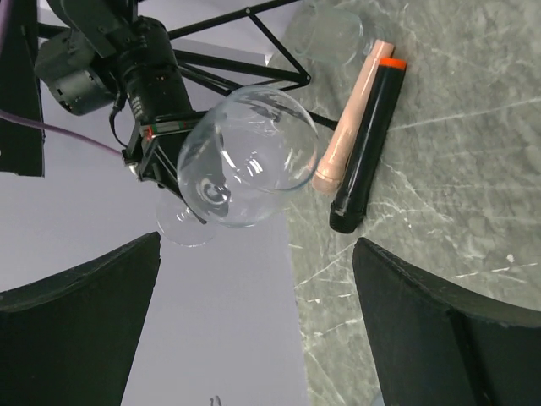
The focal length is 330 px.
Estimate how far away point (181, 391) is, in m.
0.574
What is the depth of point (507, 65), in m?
0.304
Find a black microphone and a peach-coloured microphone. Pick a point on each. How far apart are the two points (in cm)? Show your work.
Black microphone: pixel (348, 207), depth ≈ 46.7 cm
Peach-coloured microphone: pixel (331, 168), depth ≈ 51.2 cm
Gap across the image ≈ 6.2 cm
Depth gap = 51.2 − 46.7 = 4.5 cm
Total distance = √(gap across the image² + depth gap²) = √(6.2² + 4.5²) = 7.7 cm
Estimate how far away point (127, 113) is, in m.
0.698
